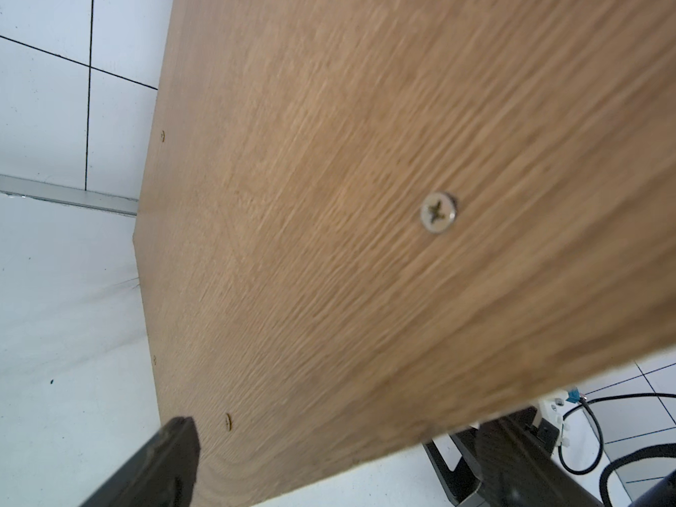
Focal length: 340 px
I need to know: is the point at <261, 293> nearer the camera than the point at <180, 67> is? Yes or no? yes
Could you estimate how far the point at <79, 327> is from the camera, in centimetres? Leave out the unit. 29.4
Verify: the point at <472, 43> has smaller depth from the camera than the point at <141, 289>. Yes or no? yes
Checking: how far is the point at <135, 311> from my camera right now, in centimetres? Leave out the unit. 32.6
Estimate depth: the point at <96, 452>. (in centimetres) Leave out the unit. 25.9
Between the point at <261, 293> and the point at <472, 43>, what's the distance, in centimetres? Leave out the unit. 10.6
